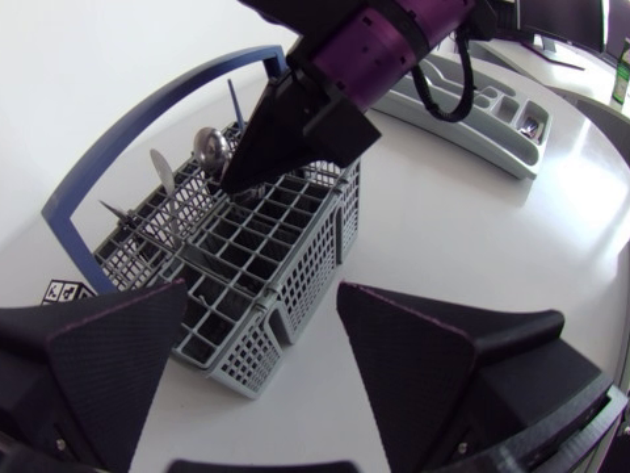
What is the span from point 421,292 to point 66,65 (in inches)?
26.10

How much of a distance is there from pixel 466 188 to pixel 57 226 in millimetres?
430

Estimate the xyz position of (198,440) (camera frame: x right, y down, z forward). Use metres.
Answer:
(-0.091, 0.183, 0.203)

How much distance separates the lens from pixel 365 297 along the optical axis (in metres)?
0.098

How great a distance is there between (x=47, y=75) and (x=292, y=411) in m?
0.638

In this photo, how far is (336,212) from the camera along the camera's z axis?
240 millimetres

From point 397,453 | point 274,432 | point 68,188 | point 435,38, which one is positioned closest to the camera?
point 397,453

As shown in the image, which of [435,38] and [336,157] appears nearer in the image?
[336,157]

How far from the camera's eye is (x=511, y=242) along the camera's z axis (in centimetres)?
31.0

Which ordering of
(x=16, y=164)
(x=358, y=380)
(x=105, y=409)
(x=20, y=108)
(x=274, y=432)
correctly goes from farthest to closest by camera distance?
(x=16, y=164), (x=20, y=108), (x=358, y=380), (x=274, y=432), (x=105, y=409)

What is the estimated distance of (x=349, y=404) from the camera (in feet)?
0.736

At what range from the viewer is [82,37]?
324 millimetres

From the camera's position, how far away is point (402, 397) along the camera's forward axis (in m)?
0.075

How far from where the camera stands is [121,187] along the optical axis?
441mm

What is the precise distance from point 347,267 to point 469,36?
241 millimetres

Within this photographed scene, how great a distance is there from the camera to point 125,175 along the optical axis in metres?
0.464

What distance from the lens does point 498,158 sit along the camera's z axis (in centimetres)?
37.7

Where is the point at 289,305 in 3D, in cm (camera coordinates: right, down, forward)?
(-1.7, 4.9, 20.8)

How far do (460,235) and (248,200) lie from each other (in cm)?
25.0

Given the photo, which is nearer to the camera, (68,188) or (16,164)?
(68,188)

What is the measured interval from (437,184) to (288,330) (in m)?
0.282

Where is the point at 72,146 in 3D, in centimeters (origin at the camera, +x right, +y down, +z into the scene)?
(-47.2, -17.4, 42.4)

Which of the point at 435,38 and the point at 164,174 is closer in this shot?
the point at 435,38
